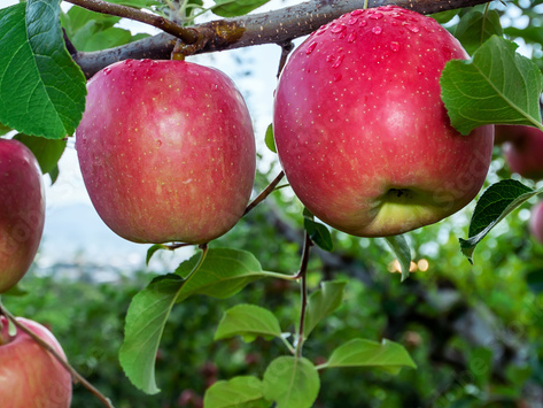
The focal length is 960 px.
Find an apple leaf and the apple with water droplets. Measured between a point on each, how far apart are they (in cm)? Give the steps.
Apple leaf: pixel (28, 64), depth ≈ 37.8 cm
Apple with water droplets: pixel (377, 125), depth ≈ 40.7 cm
Offset across the image ≈ 14.7 cm
Depth offset = 40.7 - 37.8 = 2.9 cm
Straight-line distance = sqrt(offset across the image^2 + depth offset^2) = sqrt(14.7^2 + 2.9^2) = 15.0 cm
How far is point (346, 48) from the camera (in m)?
0.416
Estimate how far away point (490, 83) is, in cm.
38.1
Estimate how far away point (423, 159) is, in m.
0.410
